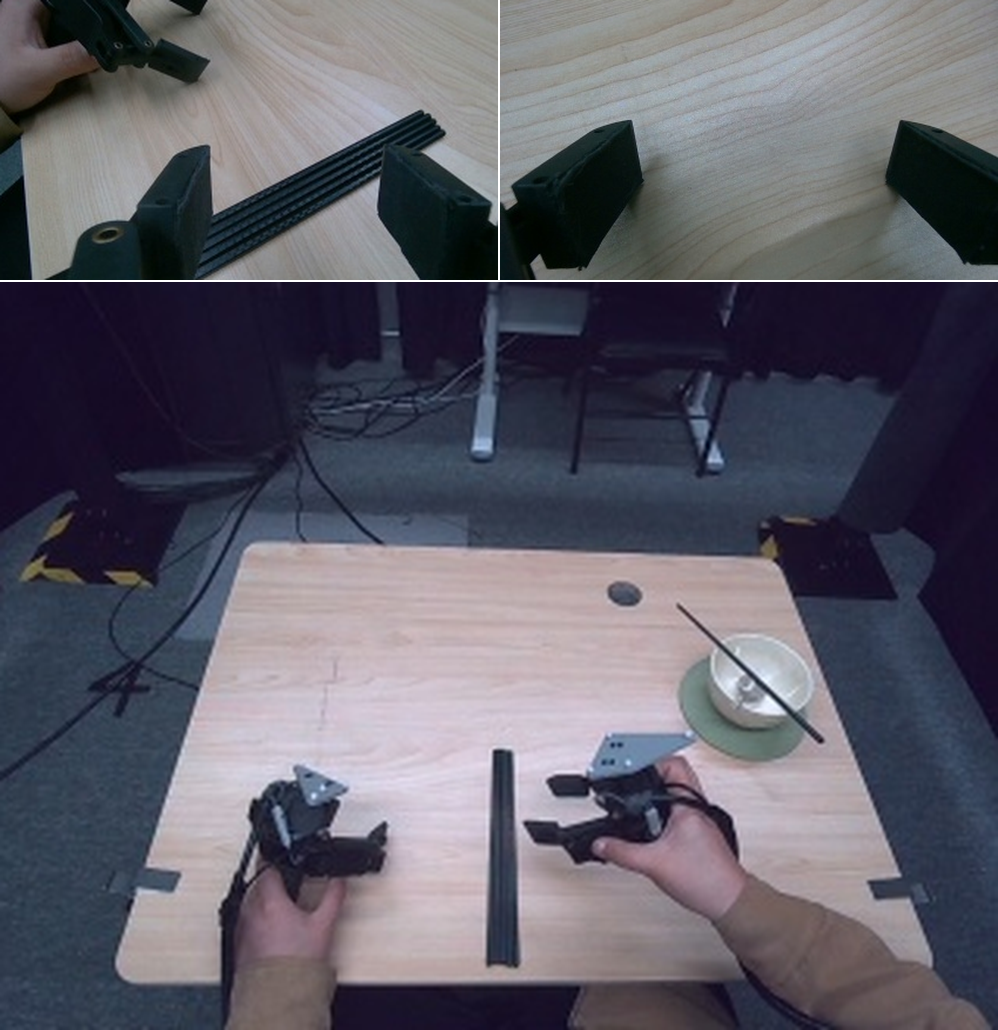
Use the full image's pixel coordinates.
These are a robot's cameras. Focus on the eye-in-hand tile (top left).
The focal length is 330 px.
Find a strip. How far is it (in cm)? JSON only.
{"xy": [326, 183], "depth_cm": 18.9}
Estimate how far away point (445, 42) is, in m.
0.244
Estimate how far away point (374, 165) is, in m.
0.192
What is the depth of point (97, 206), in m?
0.206
